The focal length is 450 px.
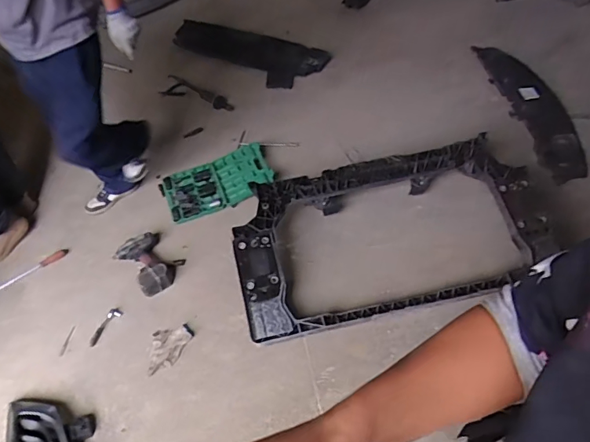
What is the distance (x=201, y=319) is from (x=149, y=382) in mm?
265

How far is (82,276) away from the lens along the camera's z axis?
1.753 m

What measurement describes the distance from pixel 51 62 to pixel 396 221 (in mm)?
1368

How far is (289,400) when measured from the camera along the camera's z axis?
143.8cm

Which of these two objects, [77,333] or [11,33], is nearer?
[11,33]

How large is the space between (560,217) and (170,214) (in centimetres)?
154.5

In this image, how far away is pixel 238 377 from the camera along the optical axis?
1441mm

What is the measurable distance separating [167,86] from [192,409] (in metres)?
1.810

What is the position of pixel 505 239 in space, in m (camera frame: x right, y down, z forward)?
(0.726, 0.063, 1.560)

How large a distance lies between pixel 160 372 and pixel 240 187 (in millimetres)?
818

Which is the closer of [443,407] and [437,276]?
[443,407]

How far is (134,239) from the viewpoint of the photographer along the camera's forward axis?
180.0 cm

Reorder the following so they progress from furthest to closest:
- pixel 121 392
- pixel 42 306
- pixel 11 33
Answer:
1. pixel 42 306
2. pixel 121 392
3. pixel 11 33

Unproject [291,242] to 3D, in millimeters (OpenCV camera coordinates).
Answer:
(-13, 86, 1840)

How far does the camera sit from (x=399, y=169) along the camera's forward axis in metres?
1.727

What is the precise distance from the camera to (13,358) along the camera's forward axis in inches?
61.71

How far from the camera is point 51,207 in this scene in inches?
79.44

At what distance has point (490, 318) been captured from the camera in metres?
0.395

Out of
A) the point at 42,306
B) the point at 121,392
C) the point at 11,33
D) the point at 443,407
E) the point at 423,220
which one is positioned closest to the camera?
the point at 443,407

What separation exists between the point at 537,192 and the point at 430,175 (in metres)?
0.378

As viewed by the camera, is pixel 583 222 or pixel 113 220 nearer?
pixel 583 222

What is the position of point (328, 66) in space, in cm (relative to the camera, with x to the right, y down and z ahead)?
(18.3, -84.9, 247.4)

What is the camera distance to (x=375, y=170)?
67.76 inches
